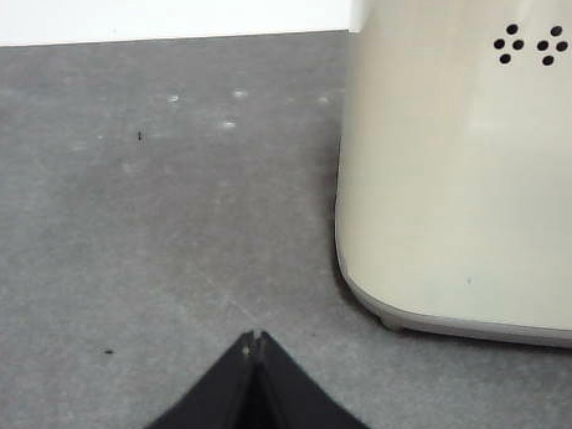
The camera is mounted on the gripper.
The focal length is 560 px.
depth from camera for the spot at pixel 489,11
183 millimeters.

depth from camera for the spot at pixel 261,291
303 millimeters.

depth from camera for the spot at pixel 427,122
209 millimeters.

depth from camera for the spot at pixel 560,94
193 millimeters.

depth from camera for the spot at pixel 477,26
186 millimeters.

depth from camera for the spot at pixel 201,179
406 millimeters.

